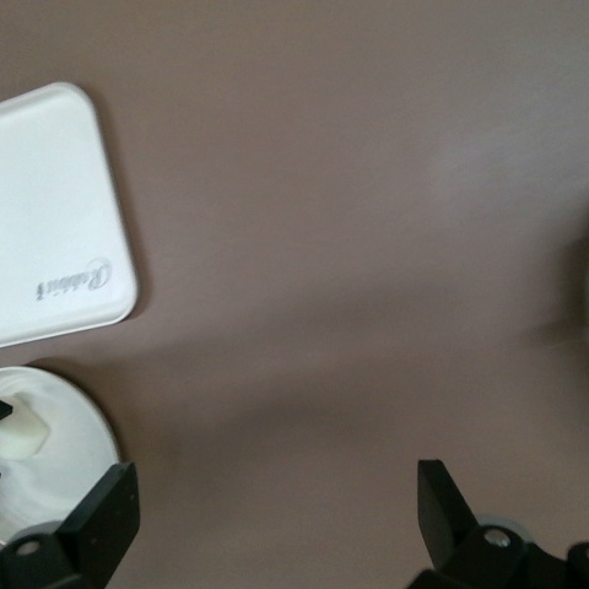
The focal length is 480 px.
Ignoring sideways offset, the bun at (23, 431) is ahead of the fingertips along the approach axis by 28.7 cm.
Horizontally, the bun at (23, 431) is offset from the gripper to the left.
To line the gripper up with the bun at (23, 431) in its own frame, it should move 26.5 cm left and 10.5 cm down.
